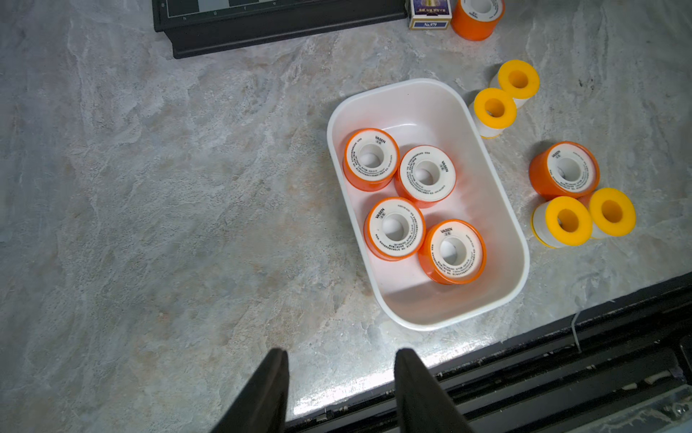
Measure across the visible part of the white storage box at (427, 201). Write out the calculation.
Actual size ≈ 24.6 cm
Endpoints: (389, 85), (466, 318)
Size in the image = √((466 - 389)² + (318 - 85)²) = 245 px
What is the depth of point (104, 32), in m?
0.358
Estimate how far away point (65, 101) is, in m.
0.334
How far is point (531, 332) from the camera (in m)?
0.295
